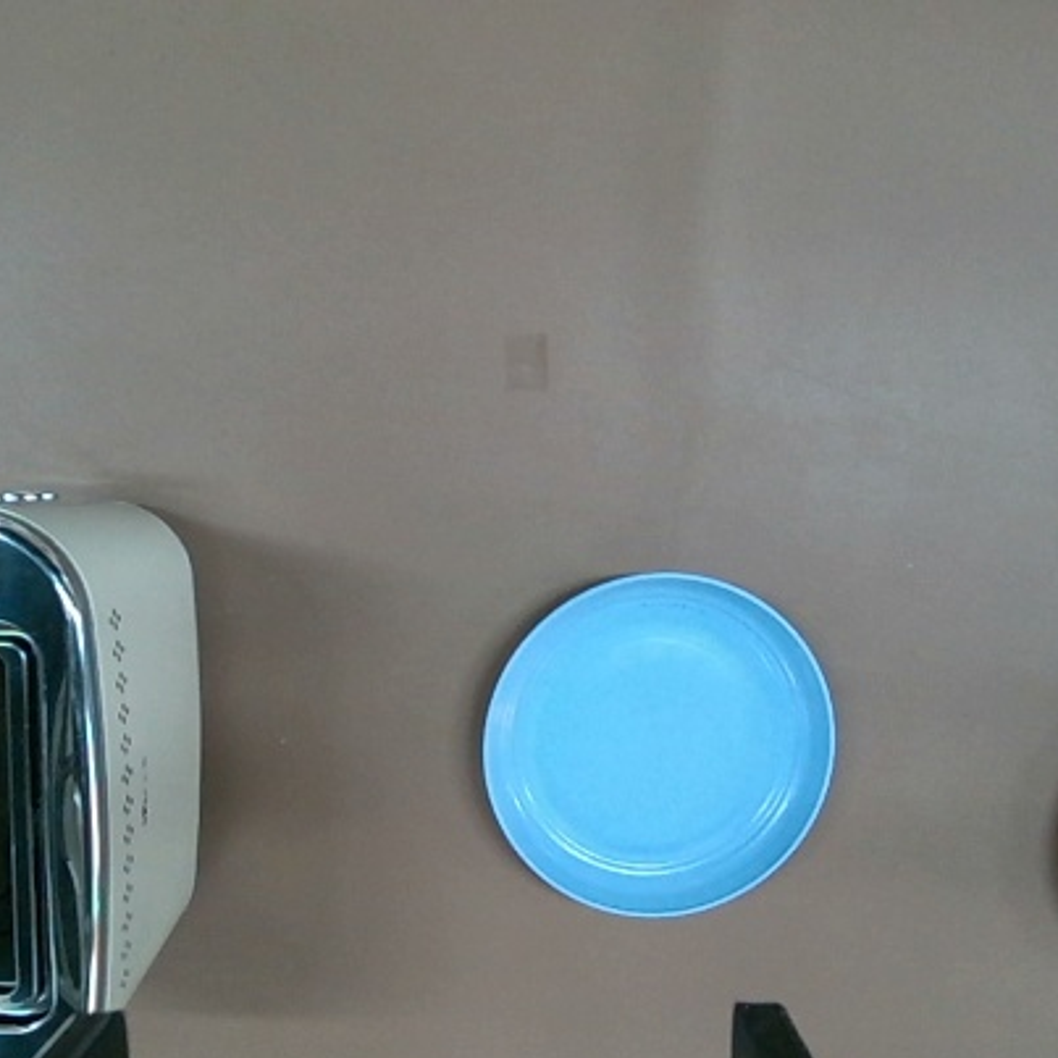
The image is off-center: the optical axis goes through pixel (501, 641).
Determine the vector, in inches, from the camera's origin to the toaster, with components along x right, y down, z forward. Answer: (-7.2, -0.2, 15.0)
